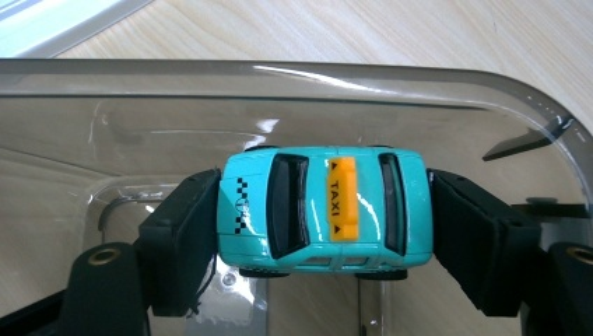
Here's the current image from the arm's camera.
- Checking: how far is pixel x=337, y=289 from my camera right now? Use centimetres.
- Roughly 19.4 cm
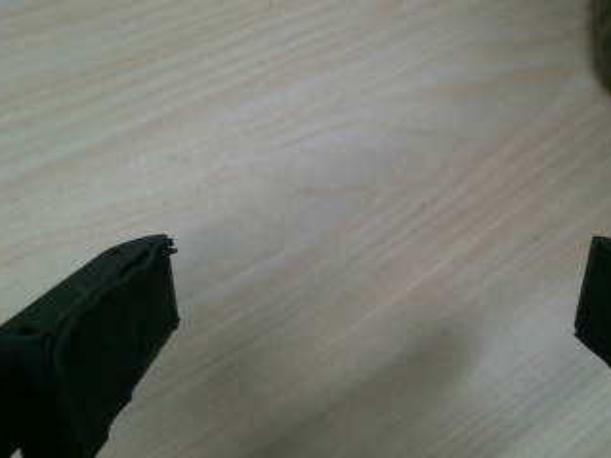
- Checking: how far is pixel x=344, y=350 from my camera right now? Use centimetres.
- Roughly 11.8 cm
